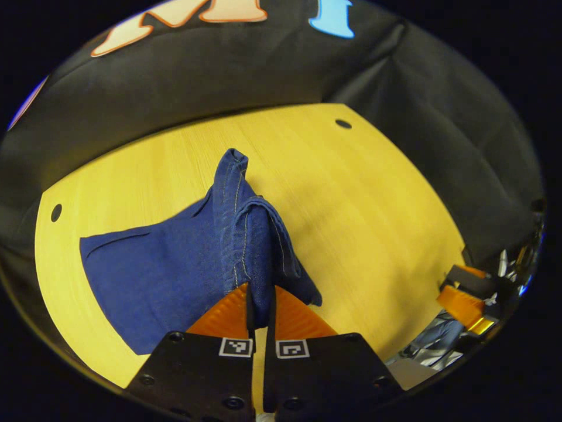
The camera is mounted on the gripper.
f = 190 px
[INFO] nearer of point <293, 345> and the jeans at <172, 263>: Point <293, 345>.
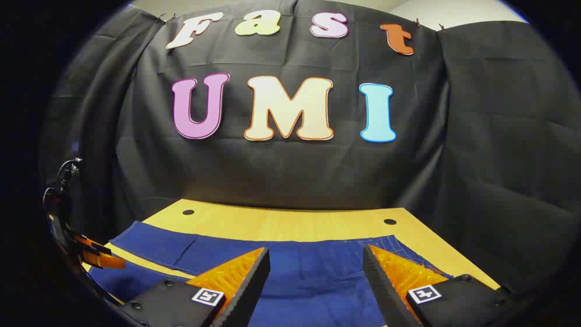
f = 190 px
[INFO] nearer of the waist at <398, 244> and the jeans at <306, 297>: The jeans.
